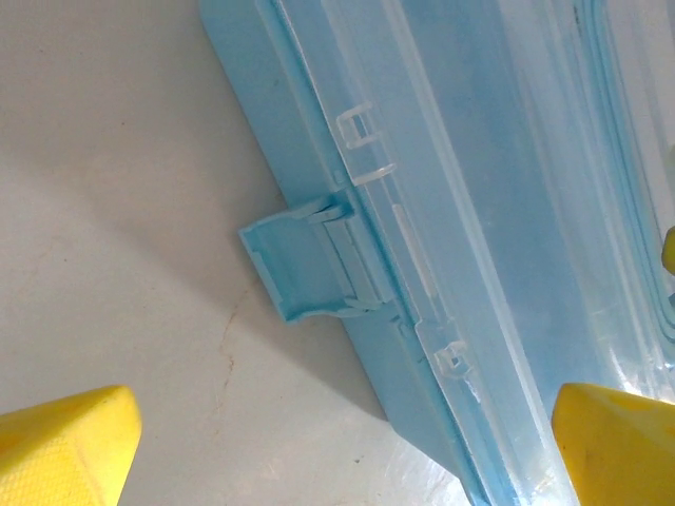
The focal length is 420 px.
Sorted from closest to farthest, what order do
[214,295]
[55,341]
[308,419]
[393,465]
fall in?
[55,341]
[214,295]
[308,419]
[393,465]

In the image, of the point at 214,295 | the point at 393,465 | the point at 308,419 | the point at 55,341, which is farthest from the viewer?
the point at 393,465

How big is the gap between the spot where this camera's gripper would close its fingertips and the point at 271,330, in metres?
0.109

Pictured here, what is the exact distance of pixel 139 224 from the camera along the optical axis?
17.0 centimetres

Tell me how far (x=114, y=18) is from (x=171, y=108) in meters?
0.039

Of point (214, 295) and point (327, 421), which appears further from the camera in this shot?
point (327, 421)

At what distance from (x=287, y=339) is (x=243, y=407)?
0.036 m

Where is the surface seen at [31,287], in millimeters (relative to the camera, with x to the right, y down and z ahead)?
(-114, 13, 153)

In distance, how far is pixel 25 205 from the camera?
15.1 centimetres

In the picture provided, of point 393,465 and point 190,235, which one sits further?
point 393,465

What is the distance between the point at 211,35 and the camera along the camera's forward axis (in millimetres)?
176

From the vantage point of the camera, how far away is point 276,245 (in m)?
0.186

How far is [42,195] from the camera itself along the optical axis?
154 millimetres

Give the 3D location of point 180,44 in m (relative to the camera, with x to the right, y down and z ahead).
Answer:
(-0.067, -0.089, 0.176)

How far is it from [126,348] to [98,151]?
80mm

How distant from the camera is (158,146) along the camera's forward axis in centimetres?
17.3

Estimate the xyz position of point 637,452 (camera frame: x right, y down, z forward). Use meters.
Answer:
(0.050, 0.033, 0.069)

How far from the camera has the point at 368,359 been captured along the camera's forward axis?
20.6 cm

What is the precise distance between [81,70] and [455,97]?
0.144 m

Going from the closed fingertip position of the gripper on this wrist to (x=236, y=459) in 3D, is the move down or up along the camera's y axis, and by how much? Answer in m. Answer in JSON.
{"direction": "down", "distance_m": 0.060}

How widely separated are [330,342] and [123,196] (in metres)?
0.116

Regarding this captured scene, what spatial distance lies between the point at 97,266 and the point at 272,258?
0.230 feet

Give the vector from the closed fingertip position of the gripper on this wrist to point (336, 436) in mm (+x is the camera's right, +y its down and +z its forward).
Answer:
(-2, 61, 121)

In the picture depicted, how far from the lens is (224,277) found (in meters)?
0.186

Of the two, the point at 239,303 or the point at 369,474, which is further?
the point at 369,474

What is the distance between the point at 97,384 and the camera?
163 millimetres

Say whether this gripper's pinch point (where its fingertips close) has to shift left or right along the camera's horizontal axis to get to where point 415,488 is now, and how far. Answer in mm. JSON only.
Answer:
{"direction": "right", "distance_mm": 43}
